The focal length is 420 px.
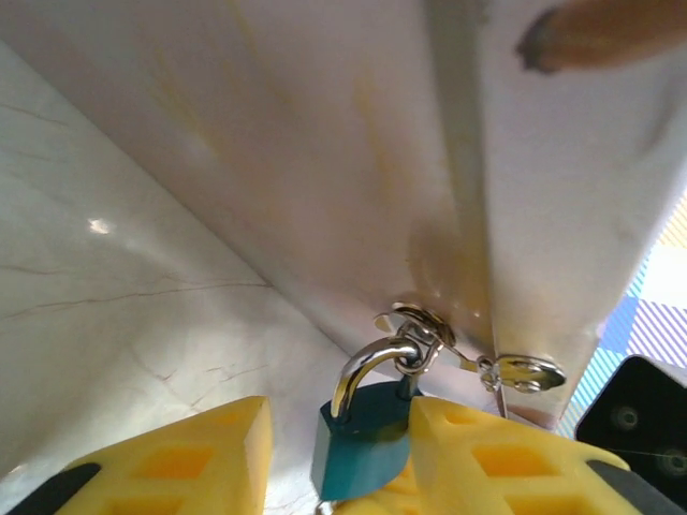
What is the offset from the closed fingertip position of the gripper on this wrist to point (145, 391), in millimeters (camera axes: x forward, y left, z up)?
(7, 47, 4)

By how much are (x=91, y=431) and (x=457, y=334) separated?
87 mm

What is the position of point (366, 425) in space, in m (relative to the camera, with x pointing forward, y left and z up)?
(0.094, -0.007, -0.037)

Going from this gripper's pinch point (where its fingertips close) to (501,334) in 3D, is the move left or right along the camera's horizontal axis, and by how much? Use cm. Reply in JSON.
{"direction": "right", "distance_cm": 3.7}

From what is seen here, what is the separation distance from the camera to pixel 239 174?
0.082 metres

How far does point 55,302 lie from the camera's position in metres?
0.078

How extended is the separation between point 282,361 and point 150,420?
51 millimetres

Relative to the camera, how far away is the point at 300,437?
0.559 feet

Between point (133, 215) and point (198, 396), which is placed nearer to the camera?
point (133, 215)

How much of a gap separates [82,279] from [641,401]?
163 millimetres

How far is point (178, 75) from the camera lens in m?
0.064

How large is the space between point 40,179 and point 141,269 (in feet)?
0.089

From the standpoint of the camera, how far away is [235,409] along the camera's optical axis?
0.270 feet

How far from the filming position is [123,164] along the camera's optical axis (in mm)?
83

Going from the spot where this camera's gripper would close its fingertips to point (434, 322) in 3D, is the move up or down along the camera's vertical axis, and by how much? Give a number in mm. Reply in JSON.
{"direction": "up", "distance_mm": 20}

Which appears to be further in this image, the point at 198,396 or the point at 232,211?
the point at 198,396

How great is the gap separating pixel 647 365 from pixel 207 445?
140mm

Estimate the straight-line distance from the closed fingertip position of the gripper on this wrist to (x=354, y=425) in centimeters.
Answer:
0.4

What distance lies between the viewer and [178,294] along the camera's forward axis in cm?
10.2

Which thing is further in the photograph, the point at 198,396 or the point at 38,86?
the point at 198,396

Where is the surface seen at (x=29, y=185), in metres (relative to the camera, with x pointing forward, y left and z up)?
(0.070, 0.052, 0.012)

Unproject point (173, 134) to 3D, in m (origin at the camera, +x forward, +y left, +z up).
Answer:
(0.075, 0.029, 0.022)

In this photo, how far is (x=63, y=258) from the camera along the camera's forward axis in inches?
3.05

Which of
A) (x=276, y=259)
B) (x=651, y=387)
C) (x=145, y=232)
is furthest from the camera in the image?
(x=651, y=387)

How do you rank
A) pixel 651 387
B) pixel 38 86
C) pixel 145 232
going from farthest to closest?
1. pixel 651 387
2. pixel 145 232
3. pixel 38 86

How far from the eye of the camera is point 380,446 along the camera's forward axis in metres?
0.098
